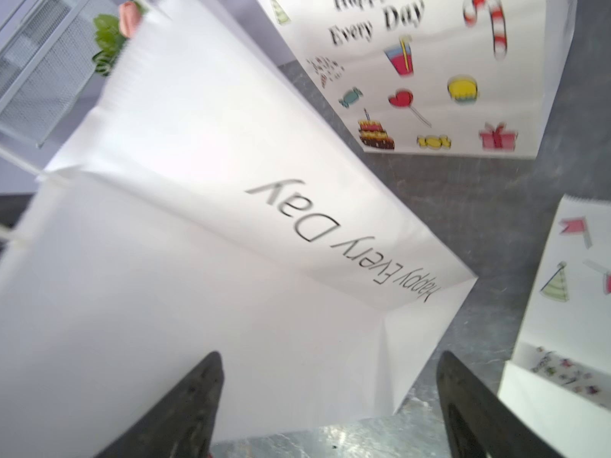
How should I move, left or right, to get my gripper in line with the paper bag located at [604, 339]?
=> Right.
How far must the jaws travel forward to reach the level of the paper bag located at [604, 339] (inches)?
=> 2.5 in.
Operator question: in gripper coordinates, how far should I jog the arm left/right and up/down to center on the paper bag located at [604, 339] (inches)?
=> 7.5 in right and 2.3 in down.
